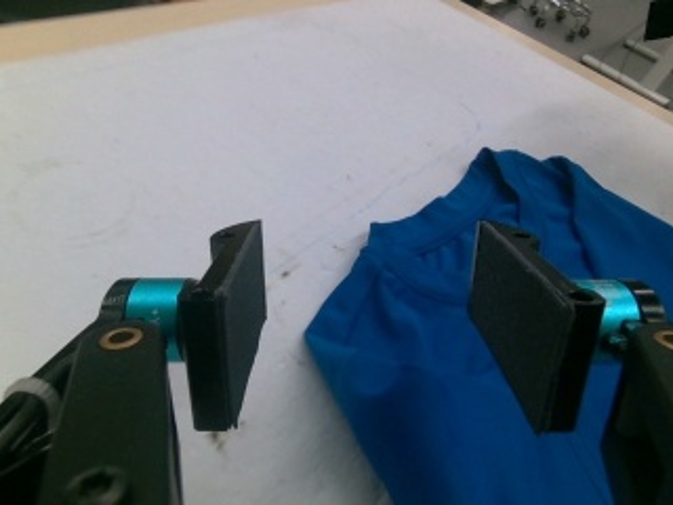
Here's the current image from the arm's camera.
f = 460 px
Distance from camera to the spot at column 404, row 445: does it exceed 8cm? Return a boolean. true
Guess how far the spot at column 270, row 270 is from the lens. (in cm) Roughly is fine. I'd estimate 21cm.
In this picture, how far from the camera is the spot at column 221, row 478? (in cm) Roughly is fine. About 15cm from the camera.
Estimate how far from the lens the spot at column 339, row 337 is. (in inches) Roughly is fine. Somewhere near 7in.
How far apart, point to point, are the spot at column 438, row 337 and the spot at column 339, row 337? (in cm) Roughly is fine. Looks like 5cm.
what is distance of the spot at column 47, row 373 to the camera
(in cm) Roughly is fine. 7cm.
